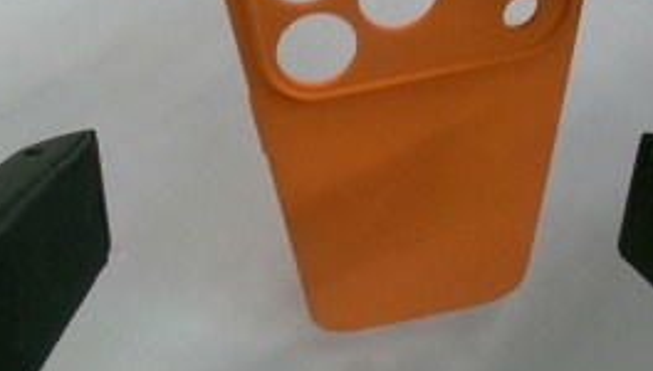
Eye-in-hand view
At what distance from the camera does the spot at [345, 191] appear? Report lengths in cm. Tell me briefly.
From where the picture was taken, the spot at [345, 191] is about 14.1 centimetres away.

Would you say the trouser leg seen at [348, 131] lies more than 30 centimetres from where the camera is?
I can't answer that: there isn't a trouser leg in the photo.

